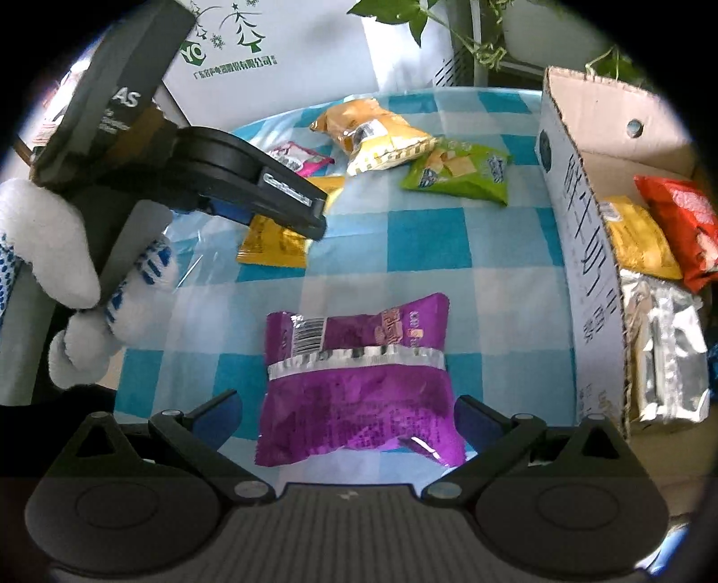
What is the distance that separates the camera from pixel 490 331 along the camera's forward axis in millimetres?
182

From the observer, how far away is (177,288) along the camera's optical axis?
0.846ft

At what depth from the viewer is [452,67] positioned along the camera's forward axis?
1.576 feet

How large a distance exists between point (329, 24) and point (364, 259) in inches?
11.85

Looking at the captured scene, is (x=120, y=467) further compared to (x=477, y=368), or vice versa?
(x=477, y=368)

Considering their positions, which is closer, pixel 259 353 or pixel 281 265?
pixel 259 353

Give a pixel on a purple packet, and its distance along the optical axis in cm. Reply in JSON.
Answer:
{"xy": [359, 385], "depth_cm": 12.1}

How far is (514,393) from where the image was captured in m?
0.163

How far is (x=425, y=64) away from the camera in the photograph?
1.316ft

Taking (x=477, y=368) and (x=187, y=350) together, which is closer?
(x=477, y=368)

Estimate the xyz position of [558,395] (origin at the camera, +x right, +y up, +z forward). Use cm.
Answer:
(11.7, -5.0, 15.5)

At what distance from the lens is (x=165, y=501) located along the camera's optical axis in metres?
0.046

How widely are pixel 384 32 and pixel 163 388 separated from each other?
17.03 inches

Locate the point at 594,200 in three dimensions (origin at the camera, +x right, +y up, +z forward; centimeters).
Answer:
(12.4, 5.3, 12.9)

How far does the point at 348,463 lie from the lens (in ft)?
0.548

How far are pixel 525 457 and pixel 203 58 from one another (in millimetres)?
640

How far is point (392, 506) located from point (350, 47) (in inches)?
16.63

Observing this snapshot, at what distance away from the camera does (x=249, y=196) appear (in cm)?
13.4
